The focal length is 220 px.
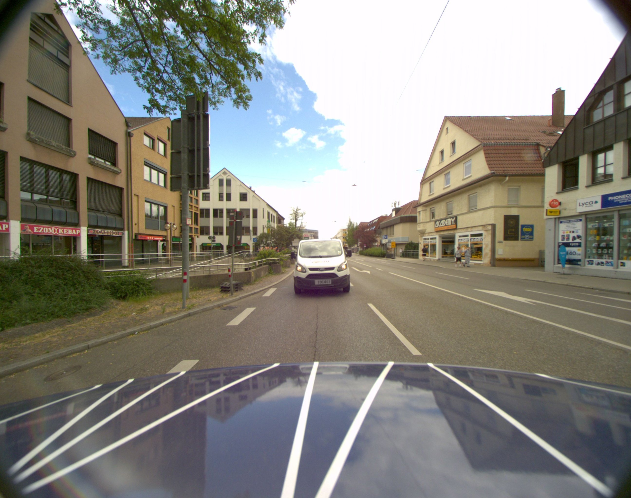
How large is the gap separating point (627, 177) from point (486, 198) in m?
8.23

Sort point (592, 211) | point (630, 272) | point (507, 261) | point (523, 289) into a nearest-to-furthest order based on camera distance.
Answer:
1. point (523, 289)
2. point (630, 272)
3. point (592, 211)
4. point (507, 261)

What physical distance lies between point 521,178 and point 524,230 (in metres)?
3.98

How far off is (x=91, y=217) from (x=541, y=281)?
27.1 meters

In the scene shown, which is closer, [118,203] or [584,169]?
[584,169]

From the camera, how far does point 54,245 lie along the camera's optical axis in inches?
590

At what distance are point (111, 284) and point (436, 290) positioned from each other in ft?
34.7

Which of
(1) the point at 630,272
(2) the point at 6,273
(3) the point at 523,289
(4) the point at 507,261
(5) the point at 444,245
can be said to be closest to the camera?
(2) the point at 6,273

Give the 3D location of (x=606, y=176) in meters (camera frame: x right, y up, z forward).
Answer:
(14.16, 3.65, 10.85)

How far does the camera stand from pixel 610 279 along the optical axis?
10.4m

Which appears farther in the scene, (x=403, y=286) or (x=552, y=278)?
(x=552, y=278)

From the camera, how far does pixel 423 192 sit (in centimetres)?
2875

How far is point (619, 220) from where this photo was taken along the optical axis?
10181 mm

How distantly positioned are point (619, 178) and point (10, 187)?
2905 cm

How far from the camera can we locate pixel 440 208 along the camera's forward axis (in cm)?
2471

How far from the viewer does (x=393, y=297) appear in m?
7.34

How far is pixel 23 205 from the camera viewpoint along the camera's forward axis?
38.3 ft

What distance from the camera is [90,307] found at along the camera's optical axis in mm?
5187

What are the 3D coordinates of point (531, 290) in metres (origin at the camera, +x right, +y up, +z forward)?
(8.13, -1.49, 8.38)

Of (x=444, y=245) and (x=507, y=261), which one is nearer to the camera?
(x=507, y=261)

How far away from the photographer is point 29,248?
1367 cm

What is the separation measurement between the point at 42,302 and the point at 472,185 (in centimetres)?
2487

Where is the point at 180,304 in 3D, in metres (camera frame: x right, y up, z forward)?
(-4.06, -1.59, 6.61)
